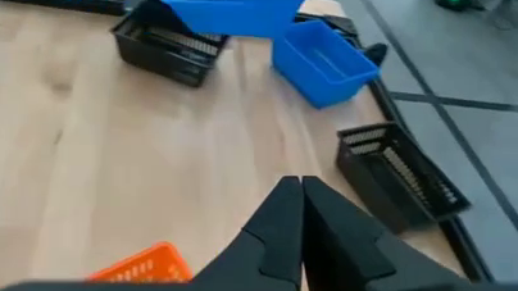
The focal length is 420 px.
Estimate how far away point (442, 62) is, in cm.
281.2
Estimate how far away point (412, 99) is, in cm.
236.1
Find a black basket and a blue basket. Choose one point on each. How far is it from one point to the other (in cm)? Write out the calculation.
Black basket: pixel (412, 198), depth ≈ 56.2 cm
Blue basket: pixel (312, 73), depth ≈ 62.8 cm
Gap in the image plane ≈ 21.8 cm
Depth gap = 62.8 - 56.2 = 6.6 cm
Distance = √(gap in the image plane² + depth gap²) = √(21.8² + 6.6²) = 22.8 cm
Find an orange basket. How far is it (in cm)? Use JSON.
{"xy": [158, 266], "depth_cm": 37.2}
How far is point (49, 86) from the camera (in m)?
0.54
